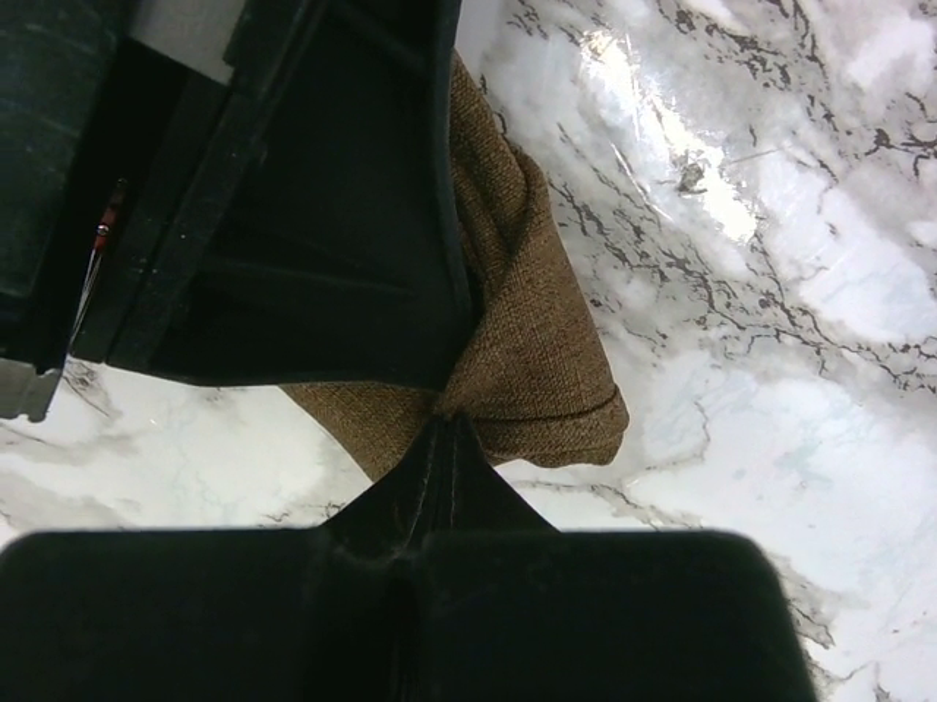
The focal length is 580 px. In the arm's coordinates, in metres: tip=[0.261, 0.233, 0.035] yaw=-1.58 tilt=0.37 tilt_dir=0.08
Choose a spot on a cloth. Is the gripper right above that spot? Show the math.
Cloth: pixel (532, 380)
Going straight down, the gripper lands at: (453, 384)
Error right in the picture: about 0.020 m
Error up in the picture: about 0.017 m
Picture right, in the arm's axes = (cos(yaw), sin(yaw)) = (cos(-1.58), sin(-1.58)) = (-0.009, -1.000)
Picture up, in the arm's axes = (-sin(yaw), cos(yaw)) = (1.000, -0.009)
Move = error right * picture right + error up * picture up = 0.020 * (-0.009, -1.000) + 0.017 * (1.000, -0.009) = (0.017, -0.020) m
Target = tip + move = (0.261, 0.233) + (0.017, -0.020) = (0.278, 0.213) m
Length of the move = sqrt(0.017^2 + (-0.020)^2) = 0.026 m
Lined up (within 0.02 m)? 0.026 >= 0.02, so no
